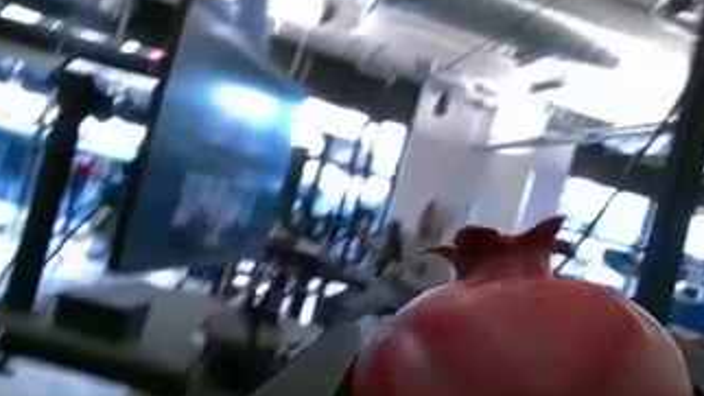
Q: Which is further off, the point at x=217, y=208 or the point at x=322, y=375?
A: The point at x=217, y=208.
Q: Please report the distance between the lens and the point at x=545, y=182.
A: About 5.32 metres.
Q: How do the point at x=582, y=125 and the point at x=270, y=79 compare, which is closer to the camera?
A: The point at x=270, y=79.
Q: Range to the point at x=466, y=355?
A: About 0.08 metres.
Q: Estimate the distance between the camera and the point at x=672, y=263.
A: About 0.70 metres.
